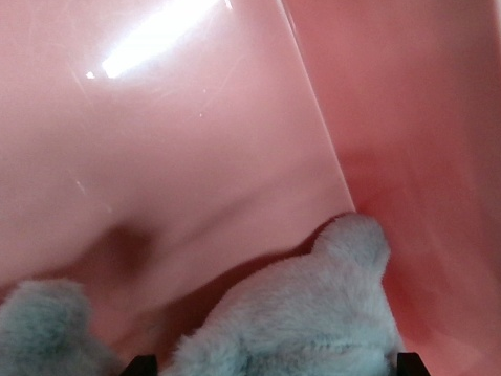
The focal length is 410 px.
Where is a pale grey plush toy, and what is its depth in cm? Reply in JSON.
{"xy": [286, 371], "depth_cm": 13.0}
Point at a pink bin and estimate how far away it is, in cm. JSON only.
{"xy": [147, 167], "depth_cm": 15.5}
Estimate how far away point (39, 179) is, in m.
0.145
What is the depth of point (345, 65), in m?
0.134
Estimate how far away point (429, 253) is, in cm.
14.6
